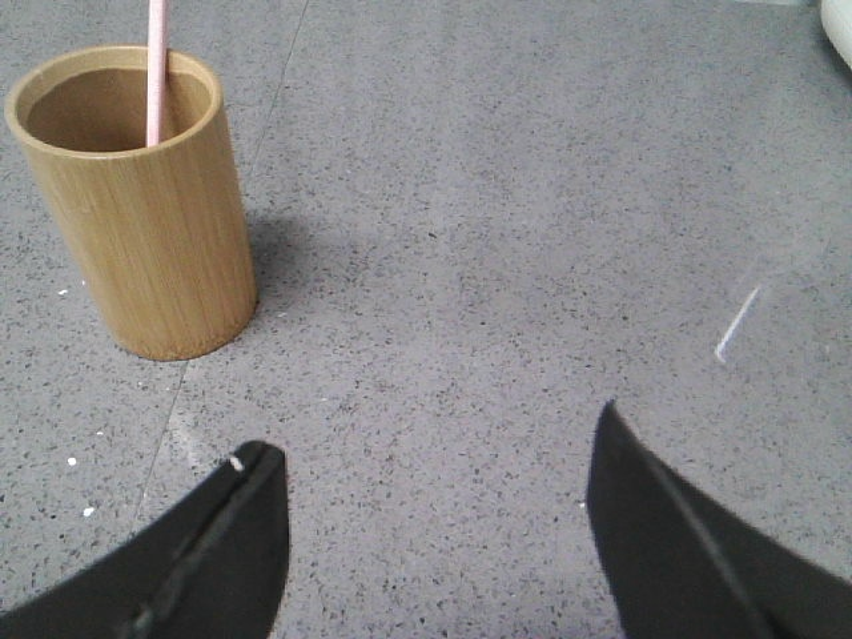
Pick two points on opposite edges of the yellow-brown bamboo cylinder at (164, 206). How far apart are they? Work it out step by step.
Physical size ≈ 14.9 cm
Edge pixels: (87, 49), (229, 340)
Apparent size = √((229 - 87)² + (340 - 49)²) = 324 px
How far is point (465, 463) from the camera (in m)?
0.315
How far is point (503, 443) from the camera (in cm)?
32.4
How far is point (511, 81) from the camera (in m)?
0.535
